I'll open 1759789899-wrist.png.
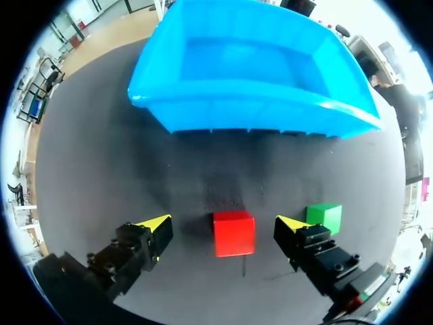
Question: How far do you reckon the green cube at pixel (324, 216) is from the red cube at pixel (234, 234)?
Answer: 8.4 cm

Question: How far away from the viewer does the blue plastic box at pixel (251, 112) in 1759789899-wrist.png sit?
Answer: 9.0 cm

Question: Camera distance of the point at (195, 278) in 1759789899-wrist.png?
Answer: 10.8 cm

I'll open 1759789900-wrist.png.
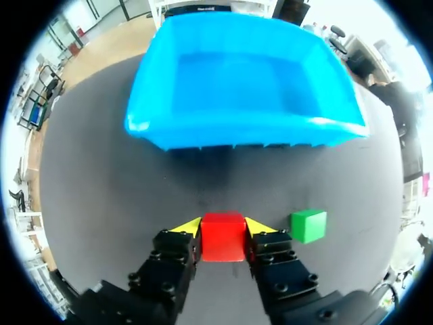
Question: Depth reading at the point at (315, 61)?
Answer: 13.9 cm

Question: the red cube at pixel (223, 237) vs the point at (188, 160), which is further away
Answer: the point at (188, 160)

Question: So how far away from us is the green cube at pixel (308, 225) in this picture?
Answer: 11.3 cm

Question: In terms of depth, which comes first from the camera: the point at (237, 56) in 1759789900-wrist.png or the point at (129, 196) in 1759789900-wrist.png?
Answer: the point at (129, 196) in 1759789900-wrist.png

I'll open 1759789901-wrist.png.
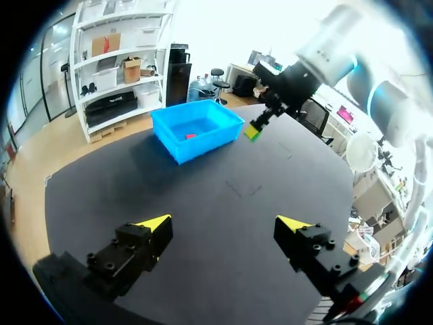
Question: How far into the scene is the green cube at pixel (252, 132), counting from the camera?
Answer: 25.7 cm

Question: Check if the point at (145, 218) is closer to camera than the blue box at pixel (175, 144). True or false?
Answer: true

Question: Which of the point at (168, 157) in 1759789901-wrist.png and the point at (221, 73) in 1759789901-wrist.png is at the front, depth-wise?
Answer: the point at (168, 157) in 1759789901-wrist.png

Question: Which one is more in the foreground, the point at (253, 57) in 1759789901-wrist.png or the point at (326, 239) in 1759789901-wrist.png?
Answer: the point at (326, 239) in 1759789901-wrist.png

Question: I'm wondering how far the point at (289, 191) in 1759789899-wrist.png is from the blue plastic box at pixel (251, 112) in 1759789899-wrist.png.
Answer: 8.5 cm

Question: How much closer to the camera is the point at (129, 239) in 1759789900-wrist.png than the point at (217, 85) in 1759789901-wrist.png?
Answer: 196.1 cm

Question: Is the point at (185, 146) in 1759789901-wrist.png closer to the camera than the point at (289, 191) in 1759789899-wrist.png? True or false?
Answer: false

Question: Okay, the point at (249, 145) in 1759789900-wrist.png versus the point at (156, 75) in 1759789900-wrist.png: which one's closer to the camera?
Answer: the point at (156, 75) in 1759789900-wrist.png

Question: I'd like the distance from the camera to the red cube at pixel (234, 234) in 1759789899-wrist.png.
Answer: 9.2 cm

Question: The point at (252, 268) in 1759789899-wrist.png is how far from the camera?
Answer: 11.5 cm

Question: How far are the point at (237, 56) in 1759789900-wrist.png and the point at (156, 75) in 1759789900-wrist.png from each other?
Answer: 13.0 cm

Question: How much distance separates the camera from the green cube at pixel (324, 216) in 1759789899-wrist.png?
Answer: 9.9 cm

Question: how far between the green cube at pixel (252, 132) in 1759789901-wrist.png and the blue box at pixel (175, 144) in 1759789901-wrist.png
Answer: 16.4 cm

